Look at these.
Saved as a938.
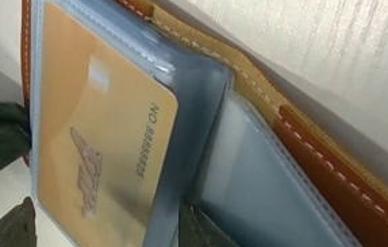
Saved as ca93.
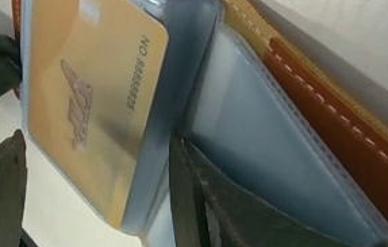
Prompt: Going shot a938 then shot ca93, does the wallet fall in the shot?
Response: no

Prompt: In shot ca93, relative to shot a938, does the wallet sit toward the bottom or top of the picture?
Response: top

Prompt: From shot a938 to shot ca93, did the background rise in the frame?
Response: yes

